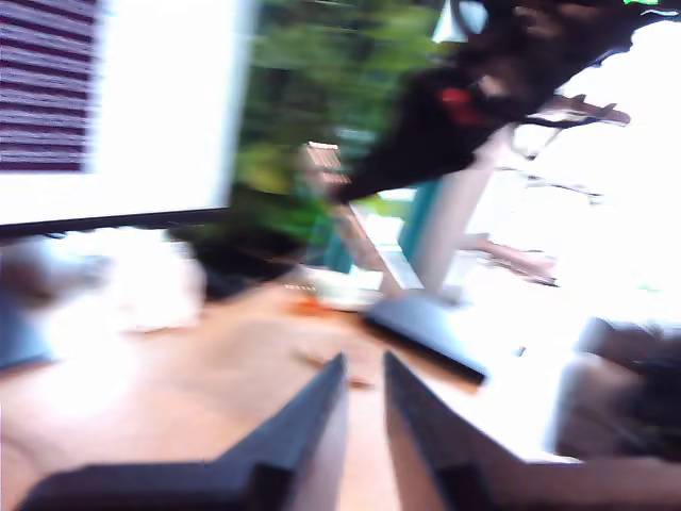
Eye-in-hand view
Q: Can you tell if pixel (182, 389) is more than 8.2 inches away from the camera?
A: yes
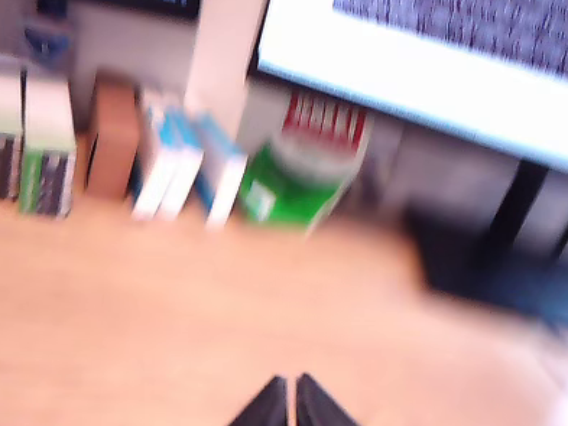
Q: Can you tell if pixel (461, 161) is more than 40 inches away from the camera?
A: no
